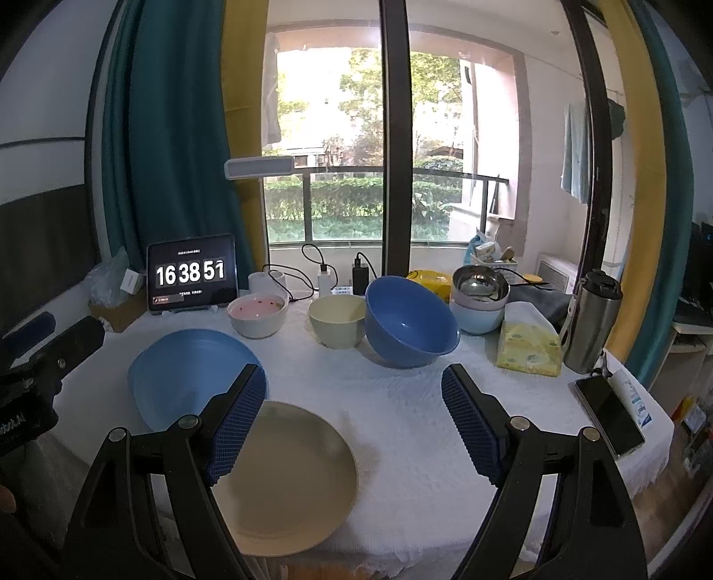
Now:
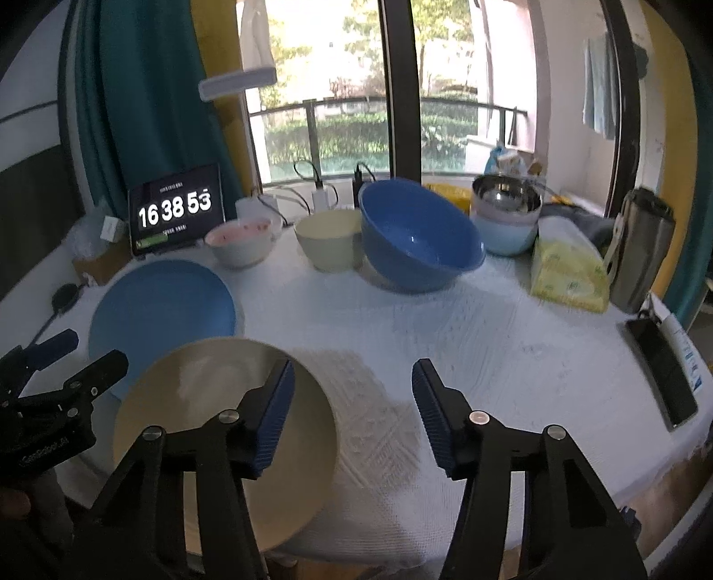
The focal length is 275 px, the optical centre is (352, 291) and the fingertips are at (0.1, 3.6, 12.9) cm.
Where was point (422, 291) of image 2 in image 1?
[410, 366]
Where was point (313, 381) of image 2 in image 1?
[333, 431]
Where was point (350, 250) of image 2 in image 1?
[354, 333]
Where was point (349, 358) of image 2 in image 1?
[355, 417]
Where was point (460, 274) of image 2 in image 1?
[440, 355]
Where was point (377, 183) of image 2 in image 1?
[377, 276]
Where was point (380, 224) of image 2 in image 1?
[380, 316]
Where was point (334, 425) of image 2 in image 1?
[352, 461]
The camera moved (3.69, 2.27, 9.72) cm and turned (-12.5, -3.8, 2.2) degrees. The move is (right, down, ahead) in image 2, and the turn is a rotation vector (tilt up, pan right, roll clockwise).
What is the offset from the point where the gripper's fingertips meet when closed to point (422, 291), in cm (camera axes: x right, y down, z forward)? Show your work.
In image 1: (410, 366)
Lens distortion: too large to triangulate
Depth ≈ 32.9 cm
Right of the camera = (x - centre x) · depth / focal length = (422 - 352) · 32.9 / 275 = 8.4 cm
Down from the camera = (y - centre y) · depth / focal length = (291 - 291) · 32.9 / 275 = 0.0 cm
From the fingertips = (right, down, depth) - fingertips = (8.4, 0.0, 32.9) - (0.1, 3.6, 12.9) = (8.3, -3.6, 20.0) cm
If I closed now, would that point be between the fingertips? no
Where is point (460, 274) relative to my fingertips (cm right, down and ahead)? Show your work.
In image 1: (440, 355)
Lens distortion: too large to triangulate
Depth ≈ 27.9 cm
Right of the camera ≈ 11.6 cm
Down from the camera ≈ -1.9 cm
From the fingertips = (right, down, depth) - fingertips = (11.6, -1.9, 27.9) - (0.1, 3.6, 12.9) = (11.5, -5.5, 15.0) cm
If I closed now, would that point be between the fingertips? no
